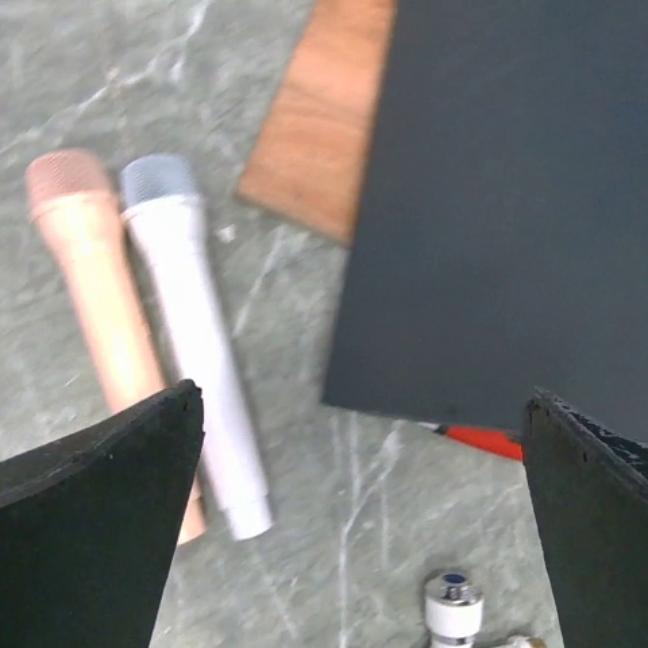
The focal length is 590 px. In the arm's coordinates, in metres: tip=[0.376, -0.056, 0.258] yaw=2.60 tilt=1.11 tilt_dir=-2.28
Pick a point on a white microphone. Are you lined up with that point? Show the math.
White microphone: at (158, 189)
Where the gripper would land if lowered vertically: (253, 422)
Gap right in the picture ≈ -0.067 m
Gap up in the picture ≈ 0.128 m
Picture right, in the arm's axes = (cos(yaw), sin(yaw)) = (cos(2.60), sin(2.60)) = (-0.857, 0.516)
Picture up, in the arm's axes = (-sin(yaw), cos(yaw)) = (-0.516, -0.857)
Move = gap right × picture right + gap up × picture up = -0.067 × (-0.857, 0.516) + 0.128 × (-0.516, -0.857) = (-0.009, -0.144) m
Goal = tip + move = (0.376, -0.056) + (-0.009, -0.144) = (0.367, -0.200) m
Length of the move = √((-0.009)² + (-0.144)²) = 0.144 m
Lined up (within 0.02 m)? 0.144 ≥ 0.02, so no
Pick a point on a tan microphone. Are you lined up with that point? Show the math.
Tan microphone: at (74, 215)
Where the gripper would land if lowered vertically: (253, 422)
Gap right in the picture ≈ -0.108 m
Gap up in the picture ≈ 0.108 m
Picture right, in the arm's axes = (cos(yaw), sin(yaw)) = (cos(2.60), sin(2.60)) = (-0.857, 0.516)
Picture up, in the arm's axes = (-sin(yaw), cos(yaw)) = (-0.516, -0.857)
Move = gap right × picture right + gap up × picture up = -0.108 × (-0.857, 0.516) + 0.108 × (-0.516, -0.857) = (0.037, -0.148) m
Goal = tip + move = (0.376, -0.056) + (0.037, -0.148) = (0.413, -0.204) m
Length of the move = √(0.037² + (-0.148)²) = 0.153 m
Lined up (within 0.02 m)? 0.153 ≥ 0.02, so no
